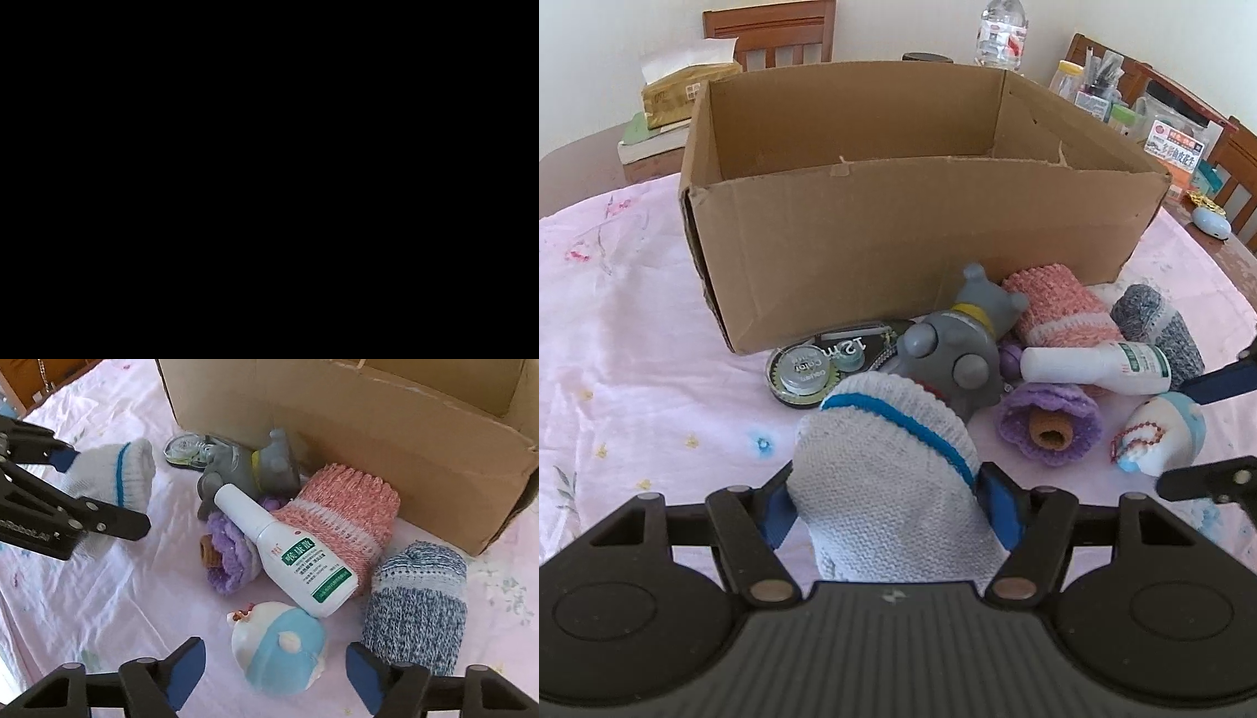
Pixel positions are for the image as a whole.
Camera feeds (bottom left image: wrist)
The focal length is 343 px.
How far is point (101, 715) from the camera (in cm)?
16.1
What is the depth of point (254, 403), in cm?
21.7
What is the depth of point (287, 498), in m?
0.227
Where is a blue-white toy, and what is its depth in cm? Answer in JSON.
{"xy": [283, 652], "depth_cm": 14.6}
